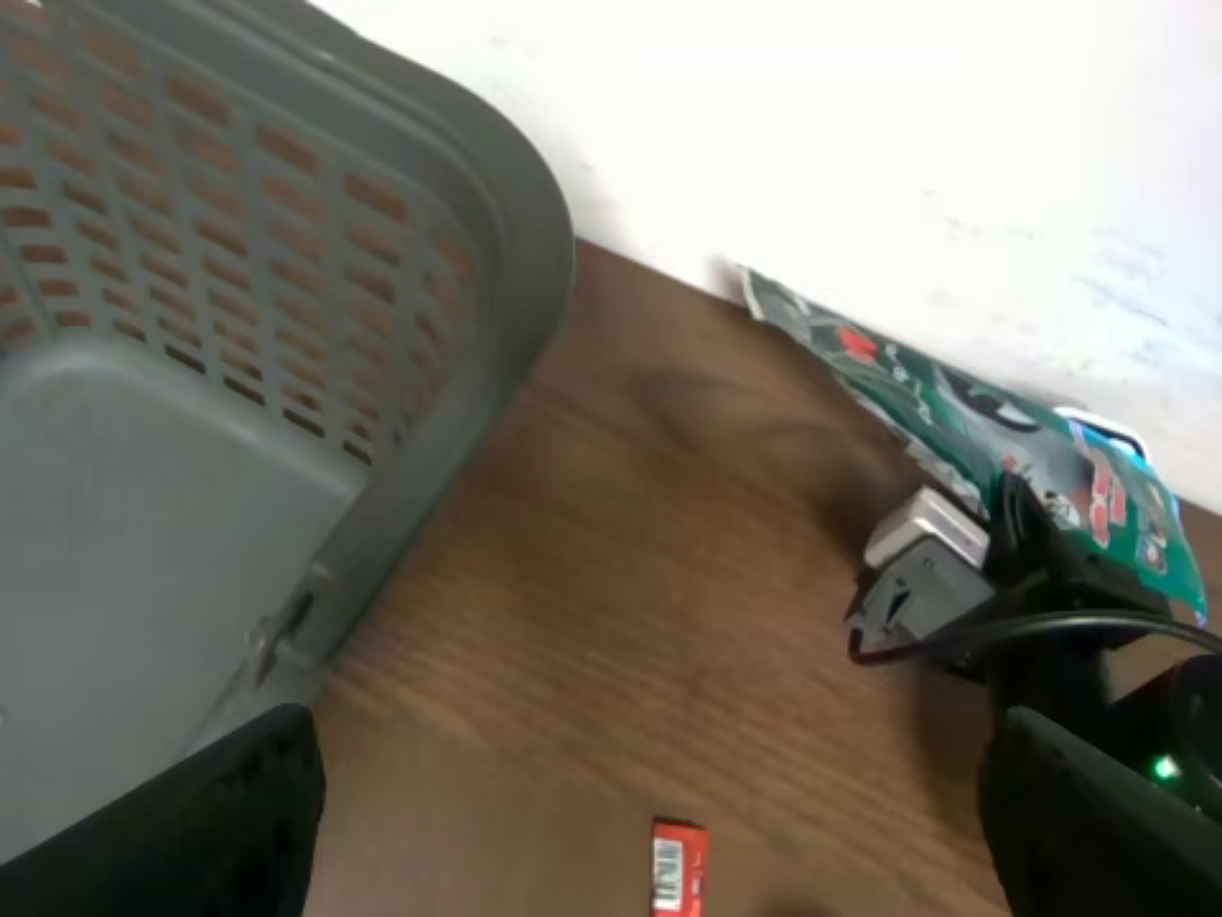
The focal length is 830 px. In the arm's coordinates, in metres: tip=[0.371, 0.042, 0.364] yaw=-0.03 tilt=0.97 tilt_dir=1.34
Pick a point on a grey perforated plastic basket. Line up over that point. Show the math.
Grey perforated plastic basket: at (199, 238)
Where the gripper would land: (428, 857)
Offset right in the image ~ -0.142 m
Offset up in the image ~ 0.246 m
Image right, in the arm's axes = (cos(yaw), sin(yaw)) = (cos(-0.03), sin(-0.03)) = (1.000, -0.030)
Image up, in the arm's axes = (-sin(yaw), cos(yaw)) = (0.030, 1.000)
Move = offset right * image right + offset up * image up = -0.142 * (1.000, -0.030) + 0.246 * (0.030, 1.000) = (-0.135, 0.250) m
New position = tip + move = (0.371, 0.042) + (-0.135, 0.250) = (0.236, 0.292) m
Length of the move = sqrt((-0.135)**2 + 0.250**2) = 0.284 m
Lined up to begin with (within 0.02 m)? 0.284 >= 0.02, so no
